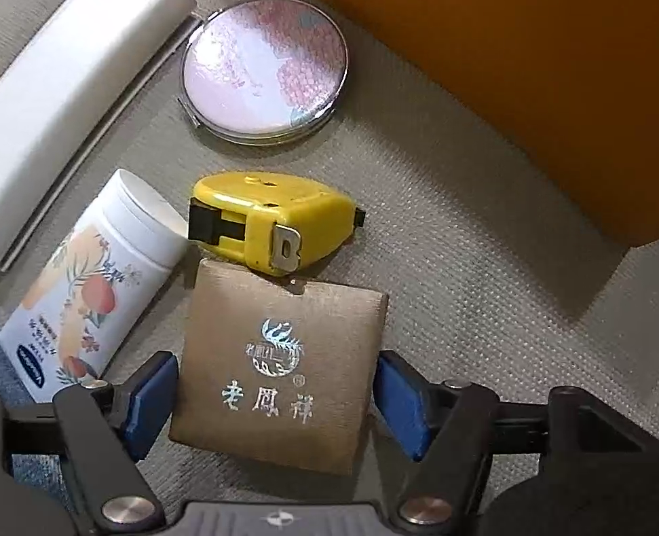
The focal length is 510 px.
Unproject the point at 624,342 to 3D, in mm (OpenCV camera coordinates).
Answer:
(115, 30, 173)

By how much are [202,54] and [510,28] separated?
122mm

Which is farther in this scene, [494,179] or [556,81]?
[494,179]

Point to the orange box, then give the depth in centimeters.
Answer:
[480, 13], 14.3 centimeters

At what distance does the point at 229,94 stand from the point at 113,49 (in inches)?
2.19

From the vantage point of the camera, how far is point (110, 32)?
0.184 meters

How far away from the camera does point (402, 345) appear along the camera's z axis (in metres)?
0.179

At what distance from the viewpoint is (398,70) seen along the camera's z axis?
0.196 metres

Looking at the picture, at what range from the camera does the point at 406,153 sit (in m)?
0.191

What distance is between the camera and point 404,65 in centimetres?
19.7

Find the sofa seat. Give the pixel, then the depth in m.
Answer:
[480,251], 0.182 m

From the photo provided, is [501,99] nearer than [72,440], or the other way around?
[72,440]

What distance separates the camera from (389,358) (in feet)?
0.458

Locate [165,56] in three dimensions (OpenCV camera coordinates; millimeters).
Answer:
(-72, -95, 206)

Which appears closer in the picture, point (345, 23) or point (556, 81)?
point (556, 81)

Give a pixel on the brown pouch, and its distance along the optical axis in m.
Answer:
(280, 366), 0.141 m

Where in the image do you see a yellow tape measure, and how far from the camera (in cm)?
(273, 220), 13.9 cm

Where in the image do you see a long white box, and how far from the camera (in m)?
(60, 108), 0.180 m

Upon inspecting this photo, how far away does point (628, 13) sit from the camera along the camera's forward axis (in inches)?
3.92

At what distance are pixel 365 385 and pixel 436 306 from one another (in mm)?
52

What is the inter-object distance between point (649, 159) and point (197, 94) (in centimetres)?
16.6

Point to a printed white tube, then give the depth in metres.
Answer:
[93, 298], 0.169 metres

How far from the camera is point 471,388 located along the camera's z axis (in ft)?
0.340
